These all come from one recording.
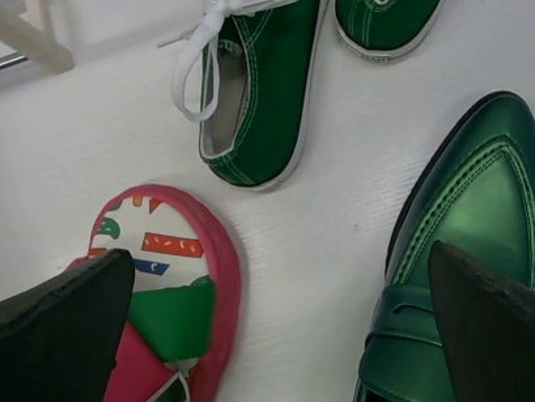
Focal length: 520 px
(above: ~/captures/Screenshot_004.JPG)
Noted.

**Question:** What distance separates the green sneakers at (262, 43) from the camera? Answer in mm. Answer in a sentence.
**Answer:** That's 320 millimeters.

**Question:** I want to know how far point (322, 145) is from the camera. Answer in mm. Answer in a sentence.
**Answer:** That's 358 millimeters.

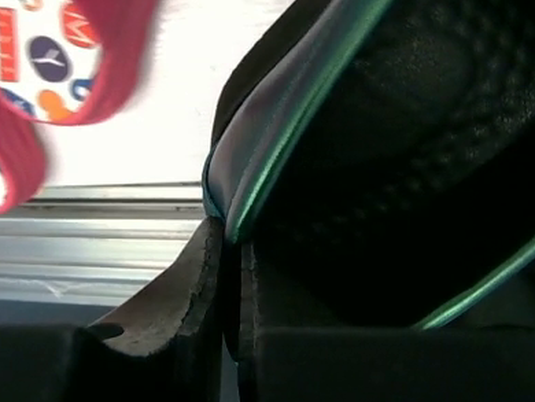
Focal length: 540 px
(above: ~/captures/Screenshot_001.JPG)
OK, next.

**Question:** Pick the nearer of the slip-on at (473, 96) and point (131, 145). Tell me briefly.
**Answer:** The slip-on at (473, 96), it seems.

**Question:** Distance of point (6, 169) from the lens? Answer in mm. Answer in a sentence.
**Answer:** It's 337 millimeters away.

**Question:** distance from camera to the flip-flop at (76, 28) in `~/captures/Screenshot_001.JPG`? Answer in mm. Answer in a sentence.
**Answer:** I'd estimate 267 millimeters.

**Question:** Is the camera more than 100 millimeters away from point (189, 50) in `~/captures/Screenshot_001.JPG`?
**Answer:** yes

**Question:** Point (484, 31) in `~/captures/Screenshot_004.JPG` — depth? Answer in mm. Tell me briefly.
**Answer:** Approximately 344 millimeters.

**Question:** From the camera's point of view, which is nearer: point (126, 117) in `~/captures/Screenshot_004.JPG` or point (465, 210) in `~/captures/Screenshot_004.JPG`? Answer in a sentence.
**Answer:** Point (465, 210) in `~/captures/Screenshot_004.JPG` is the nearer one.

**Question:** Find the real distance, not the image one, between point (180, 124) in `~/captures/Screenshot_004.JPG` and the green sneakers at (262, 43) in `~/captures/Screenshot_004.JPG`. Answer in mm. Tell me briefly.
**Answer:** ~96 millimeters

